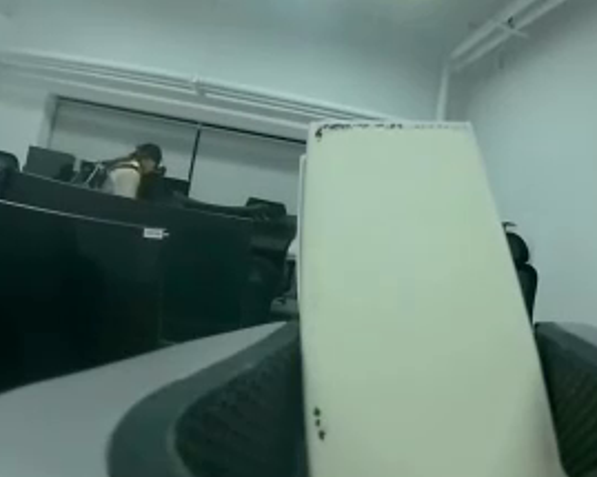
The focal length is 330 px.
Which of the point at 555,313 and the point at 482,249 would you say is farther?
the point at 555,313

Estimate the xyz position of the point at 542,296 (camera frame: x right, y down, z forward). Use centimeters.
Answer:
(163.2, 49.3, 194.2)

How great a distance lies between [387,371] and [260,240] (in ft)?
9.292

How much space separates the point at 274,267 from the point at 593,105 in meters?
2.753

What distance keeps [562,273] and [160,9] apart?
4.469 metres

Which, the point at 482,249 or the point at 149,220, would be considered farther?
the point at 149,220

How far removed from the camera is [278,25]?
10.421ft

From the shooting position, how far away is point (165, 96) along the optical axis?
3.471 metres

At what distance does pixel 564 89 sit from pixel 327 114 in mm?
2144

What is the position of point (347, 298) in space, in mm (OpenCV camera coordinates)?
(11, 15, 84)

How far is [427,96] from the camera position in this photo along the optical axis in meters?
3.238

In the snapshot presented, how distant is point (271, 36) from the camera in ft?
10.486

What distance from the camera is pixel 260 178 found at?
3.814m

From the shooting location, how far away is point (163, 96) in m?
3.473

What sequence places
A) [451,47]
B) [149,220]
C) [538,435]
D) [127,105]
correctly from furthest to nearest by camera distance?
[127,105]
[451,47]
[149,220]
[538,435]

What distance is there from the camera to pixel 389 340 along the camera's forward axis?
0.078 m

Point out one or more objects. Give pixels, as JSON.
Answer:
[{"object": "glasses case", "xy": [418, 384]}]

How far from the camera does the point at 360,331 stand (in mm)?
80
